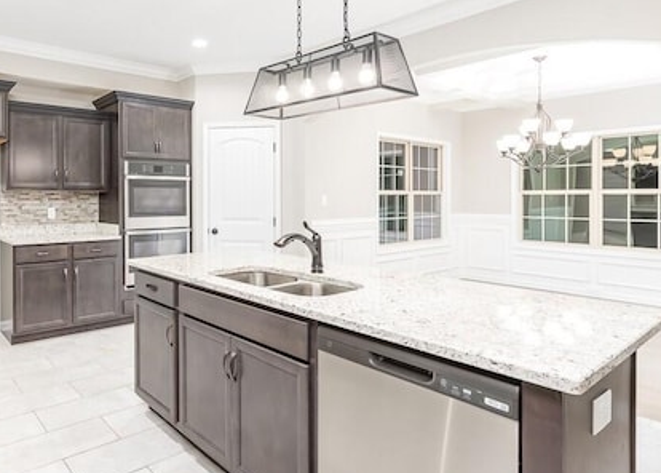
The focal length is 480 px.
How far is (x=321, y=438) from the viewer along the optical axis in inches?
71.7

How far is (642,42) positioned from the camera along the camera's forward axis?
3026mm

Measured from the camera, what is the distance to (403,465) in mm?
1575

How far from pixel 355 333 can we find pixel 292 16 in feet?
10.2

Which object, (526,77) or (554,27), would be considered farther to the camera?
(526,77)

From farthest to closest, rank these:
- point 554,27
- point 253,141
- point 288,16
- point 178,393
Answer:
1. point 253,141
2. point 288,16
3. point 554,27
4. point 178,393

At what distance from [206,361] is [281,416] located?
562mm

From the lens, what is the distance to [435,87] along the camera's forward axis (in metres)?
6.05

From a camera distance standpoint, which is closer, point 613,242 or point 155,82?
point 155,82

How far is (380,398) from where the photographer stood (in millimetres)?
1618

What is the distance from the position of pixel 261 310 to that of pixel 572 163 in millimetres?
6527

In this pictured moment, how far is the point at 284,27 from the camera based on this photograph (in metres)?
4.12

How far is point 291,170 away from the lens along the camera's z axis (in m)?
5.18

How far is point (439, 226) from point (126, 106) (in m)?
5.29

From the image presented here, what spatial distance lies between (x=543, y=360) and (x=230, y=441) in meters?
1.48

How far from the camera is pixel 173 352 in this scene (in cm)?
256

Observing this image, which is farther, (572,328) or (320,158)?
(320,158)

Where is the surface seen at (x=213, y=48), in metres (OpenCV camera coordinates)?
(-1.19, -1.89, 4.55)

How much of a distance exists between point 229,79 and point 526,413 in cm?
464

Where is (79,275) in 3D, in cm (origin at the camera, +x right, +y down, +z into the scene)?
(-238, 37, 428)

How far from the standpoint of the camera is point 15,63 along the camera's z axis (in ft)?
13.3

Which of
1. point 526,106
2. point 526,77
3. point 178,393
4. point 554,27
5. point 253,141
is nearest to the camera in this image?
point 178,393

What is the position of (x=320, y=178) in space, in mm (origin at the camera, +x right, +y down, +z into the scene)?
(-150, -701, 5650)
